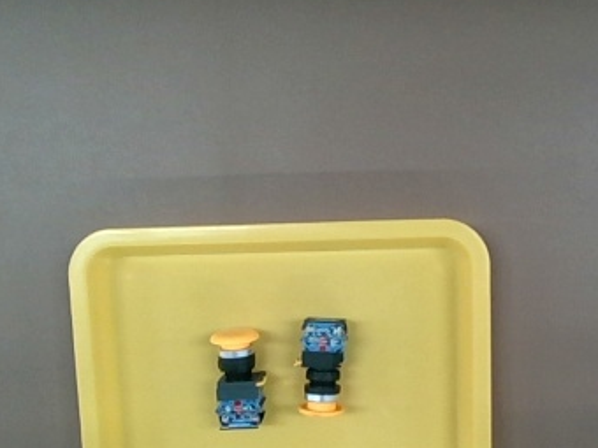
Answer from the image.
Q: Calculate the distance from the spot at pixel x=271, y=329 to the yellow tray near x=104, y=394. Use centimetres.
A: 14.7 cm.
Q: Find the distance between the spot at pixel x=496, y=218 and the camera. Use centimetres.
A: 54.8 cm.
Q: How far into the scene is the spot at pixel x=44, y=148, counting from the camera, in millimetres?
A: 594 mm.
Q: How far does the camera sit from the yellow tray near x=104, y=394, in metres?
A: 0.573 m.
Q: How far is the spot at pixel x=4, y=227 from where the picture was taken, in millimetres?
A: 599 mm.
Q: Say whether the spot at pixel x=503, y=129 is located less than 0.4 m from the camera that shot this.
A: No.
